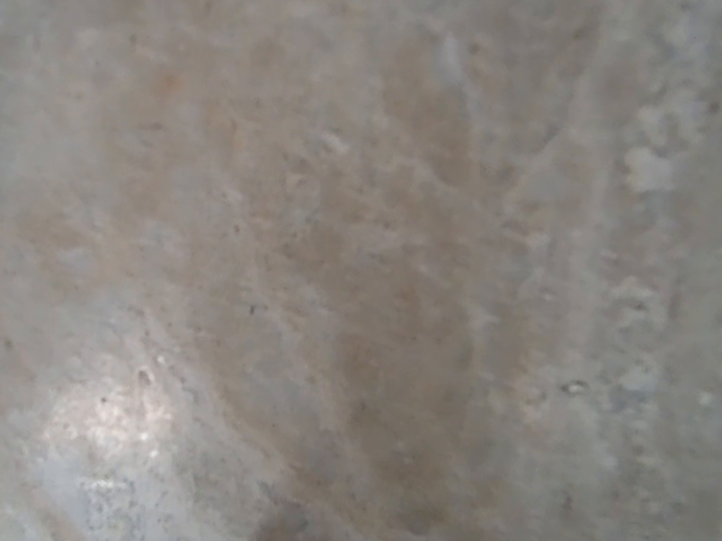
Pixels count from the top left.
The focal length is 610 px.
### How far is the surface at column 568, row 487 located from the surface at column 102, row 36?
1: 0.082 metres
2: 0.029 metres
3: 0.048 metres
1

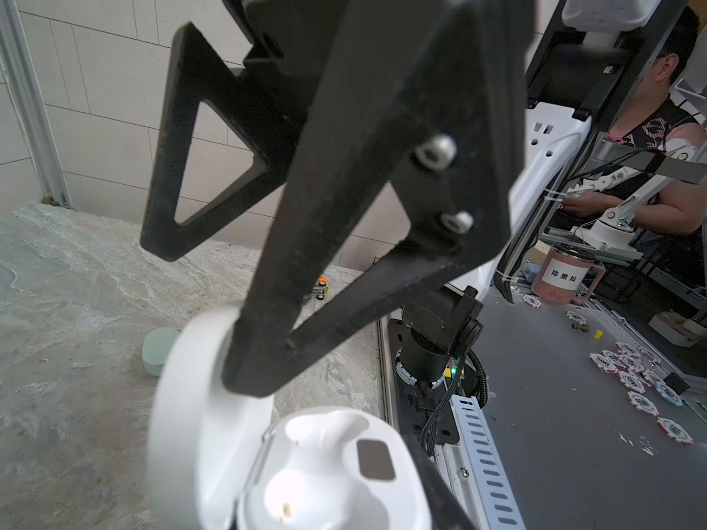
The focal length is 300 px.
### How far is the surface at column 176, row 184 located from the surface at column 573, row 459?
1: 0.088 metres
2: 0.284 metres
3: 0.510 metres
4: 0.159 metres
3

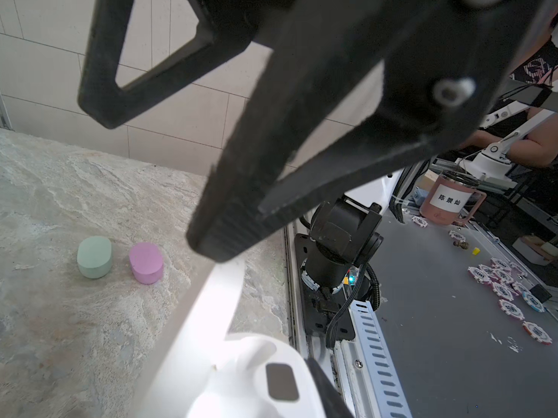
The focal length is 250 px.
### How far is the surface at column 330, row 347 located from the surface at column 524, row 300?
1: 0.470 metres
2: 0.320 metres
1

